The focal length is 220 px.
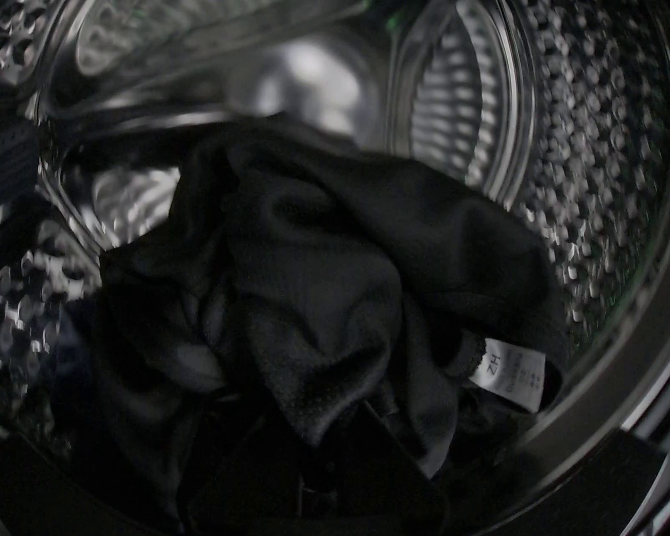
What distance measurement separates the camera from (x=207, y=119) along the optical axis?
111mm

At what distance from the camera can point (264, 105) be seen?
0.118m

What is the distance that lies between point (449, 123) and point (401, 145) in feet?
0.222

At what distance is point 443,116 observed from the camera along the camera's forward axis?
16.5 centimetres

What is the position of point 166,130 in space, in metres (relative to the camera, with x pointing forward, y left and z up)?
(0.108, 0.115, 0.096)

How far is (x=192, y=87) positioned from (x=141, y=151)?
0.063 metres

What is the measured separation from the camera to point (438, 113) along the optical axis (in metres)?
0.162

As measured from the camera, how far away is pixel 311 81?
0.114m

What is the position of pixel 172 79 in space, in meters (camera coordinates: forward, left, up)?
(0.089, 0.104, 0.125)

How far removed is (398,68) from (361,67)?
3.0 cm

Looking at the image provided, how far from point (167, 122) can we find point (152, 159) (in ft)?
0.110

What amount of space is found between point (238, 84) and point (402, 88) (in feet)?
0.386

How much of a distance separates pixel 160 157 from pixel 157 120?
0.029 metres

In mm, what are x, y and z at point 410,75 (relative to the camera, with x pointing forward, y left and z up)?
(125, -60, 143)

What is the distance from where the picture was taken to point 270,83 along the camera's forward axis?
4.30 inches

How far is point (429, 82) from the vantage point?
14.1 cm

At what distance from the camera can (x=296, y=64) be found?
0.104 m

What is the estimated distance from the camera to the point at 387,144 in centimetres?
15.5
